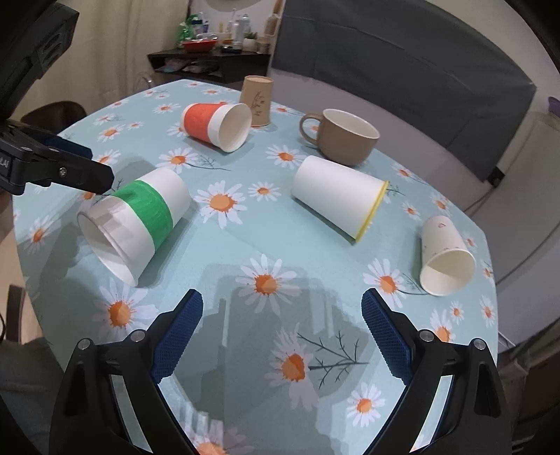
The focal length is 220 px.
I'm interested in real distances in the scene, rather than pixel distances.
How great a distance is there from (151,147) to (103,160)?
8.3 centimetres

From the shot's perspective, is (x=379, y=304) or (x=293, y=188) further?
(x=293, y=188)

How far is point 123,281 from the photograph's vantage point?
0.494 feet

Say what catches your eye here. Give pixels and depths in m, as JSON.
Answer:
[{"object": "yellow-rimmed cup", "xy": [338, 198], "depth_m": 0.205}, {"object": "brown mug", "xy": [341, 140], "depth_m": 0.286}, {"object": "orange-banded paper cup", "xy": [217, 126], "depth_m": 0.239}, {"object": "small heart-print cup", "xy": [445, 257], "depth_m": 0.188}, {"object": "tan paper cup", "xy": [257, 100], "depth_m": 0.318}]

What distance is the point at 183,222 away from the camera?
0.203m

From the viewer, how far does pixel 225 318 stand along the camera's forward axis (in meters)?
0.157

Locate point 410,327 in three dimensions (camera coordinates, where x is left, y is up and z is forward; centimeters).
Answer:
(-5.6, -4.0, 7.3)

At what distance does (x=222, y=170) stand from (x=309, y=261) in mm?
160

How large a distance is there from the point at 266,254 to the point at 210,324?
0.083 m

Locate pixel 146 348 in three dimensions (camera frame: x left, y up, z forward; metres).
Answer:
(0.051, -0.045, 0.063)

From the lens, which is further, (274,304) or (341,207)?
(341,207)

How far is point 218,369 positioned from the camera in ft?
0.430

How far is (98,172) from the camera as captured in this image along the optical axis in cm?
9.2

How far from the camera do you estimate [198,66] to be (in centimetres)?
75.0

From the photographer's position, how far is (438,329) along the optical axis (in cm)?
18.3

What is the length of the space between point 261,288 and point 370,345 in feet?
0.372

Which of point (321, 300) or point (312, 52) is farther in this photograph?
point (312, 52)

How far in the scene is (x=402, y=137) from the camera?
75.7 centimetres
